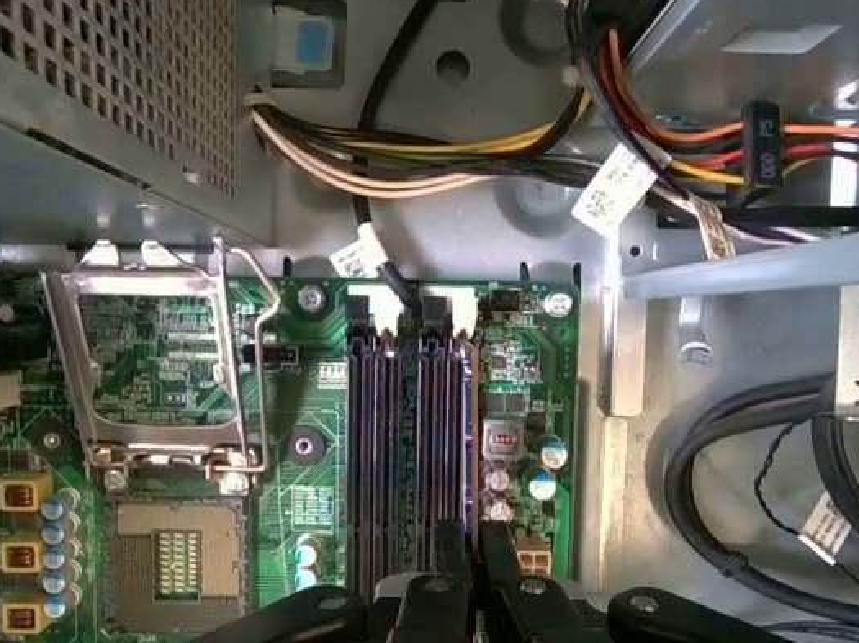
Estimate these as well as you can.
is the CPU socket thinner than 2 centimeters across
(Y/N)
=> N
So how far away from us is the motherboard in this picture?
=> 19.4 centimeters
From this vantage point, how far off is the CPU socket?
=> 19.3 centimeters
